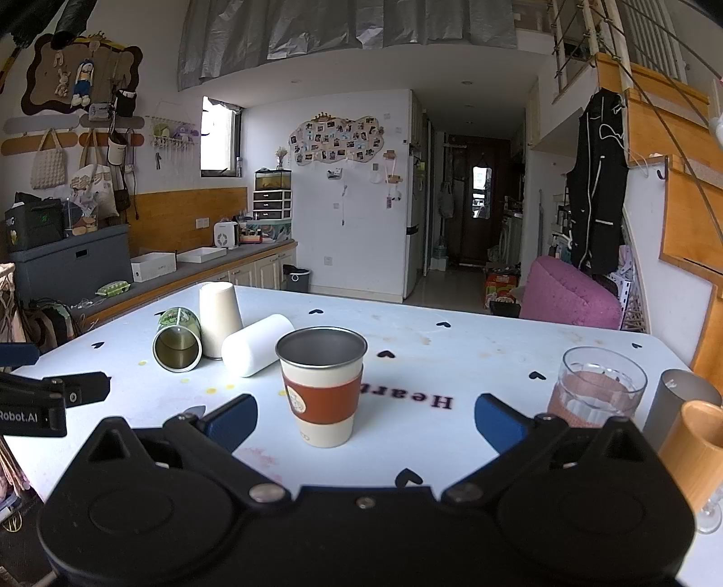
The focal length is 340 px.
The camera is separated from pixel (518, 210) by 322 centimetres.
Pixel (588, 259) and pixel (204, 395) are 120 centimetres apart.
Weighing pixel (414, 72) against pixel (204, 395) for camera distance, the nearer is pixel (204, 395).
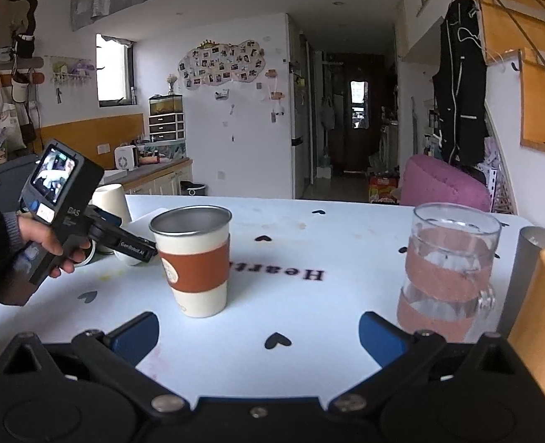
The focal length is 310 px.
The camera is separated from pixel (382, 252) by 44 centimetres.
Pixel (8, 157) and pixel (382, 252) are 217 centimetres apart.
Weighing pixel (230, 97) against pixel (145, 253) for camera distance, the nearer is pixel (145, 253).
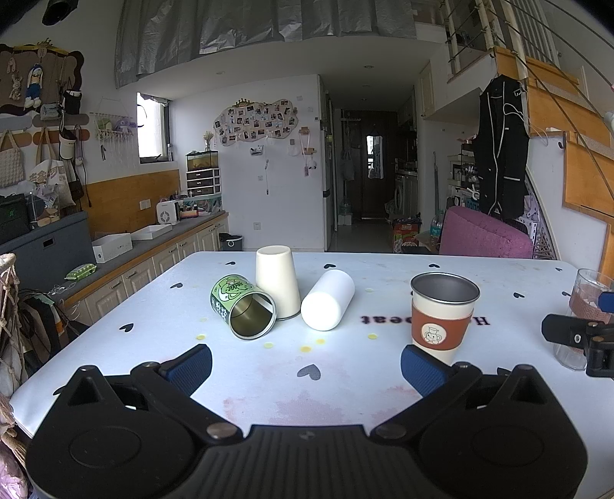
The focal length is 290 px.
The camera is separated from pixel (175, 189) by 277 centimetres.
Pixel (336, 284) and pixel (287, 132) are 258 centimetres apart.
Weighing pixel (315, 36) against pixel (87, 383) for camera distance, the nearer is pixel (87, 383).
